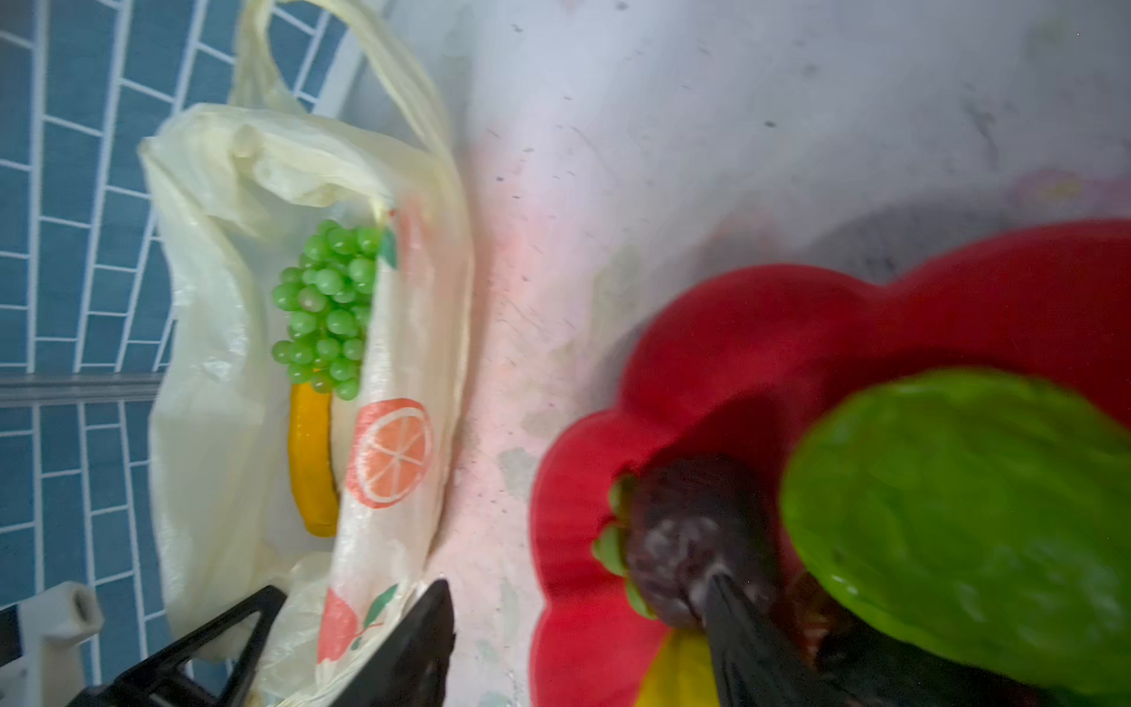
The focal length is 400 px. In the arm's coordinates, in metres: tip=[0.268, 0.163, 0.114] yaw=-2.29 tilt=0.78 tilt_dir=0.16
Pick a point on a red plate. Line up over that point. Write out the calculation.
Red plate: at (756, 352)
Where the gripper would land: (659, 525)
Gap right in the picture ≈ 0.024 m
Gap up in the picture ≈ 0.056 m
Picture right, in the arm's axes = (cos(yaw), sin(yaw)) = (cos(-2.29), sin(-2.29)) = (-0.659, -0.752)
Picture up, in the arm's axes = (-sin(yaw), cos(yaw)) = (0.752, -0.659)
Move = gap right * picture right + gap up * picture up = 0.024 * (-0.659, -0.752) + 0.056 * (0.752, -0.659) = (0.026, -0.055) m
Target = tip + move = (0.268, 0.163) + (0.026, -0.055) = (0.294, 0.108) m
Length of the move = sqrt(0.026^2 + (-0.055)^2) = 0.061 m
Lined up before moving (within 0.02 m)? 0.061 >= 0.02, so no
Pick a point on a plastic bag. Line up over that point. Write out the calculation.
Plastic bag: at (253, 168)
Where the gripper would land: (659, 525)
Gap right in the picture ≈ -0.235 m
Gap up in the picture ≈ 0.157 m
Picture right, in the arm's axes = (cos(yaw), sin(yaw)) = (cos(-2.29), sin(-2.29)) = (-0.659, -0.752)
Picture up, in the arm's axes = (-sin(yaw), cos(yaw)) = (0.752, -0.659)
Move = gap right * picture right + gap up * picture up = -0.235 * (-0.659, -0.752) + 0.157 * (0.752, -0.659) = (0.273, 0.073) m
Target = tip + move = (0.268, 0.163) + (0.273, 0.073) = (0.541, 0.236) m
Length of the move = sqrt(0.273^2 + 0.073^2) = 0.283 m
Lined up before moving (within 0.02 m)? 0.283 >= 0.02, so no
